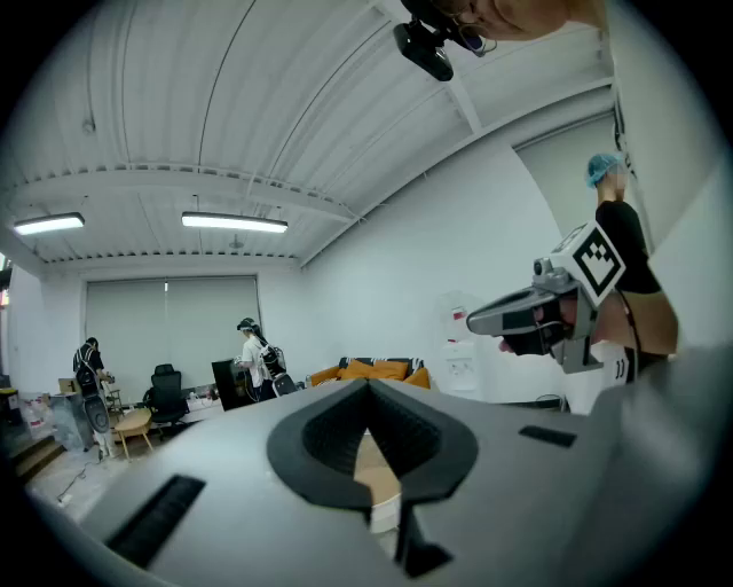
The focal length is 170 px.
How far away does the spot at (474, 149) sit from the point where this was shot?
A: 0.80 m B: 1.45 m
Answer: B
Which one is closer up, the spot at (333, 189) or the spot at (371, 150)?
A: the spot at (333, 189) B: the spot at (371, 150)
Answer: B
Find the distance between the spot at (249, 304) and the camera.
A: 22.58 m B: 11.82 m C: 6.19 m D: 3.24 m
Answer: D
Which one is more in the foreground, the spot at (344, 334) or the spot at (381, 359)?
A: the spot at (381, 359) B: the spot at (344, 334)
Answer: A
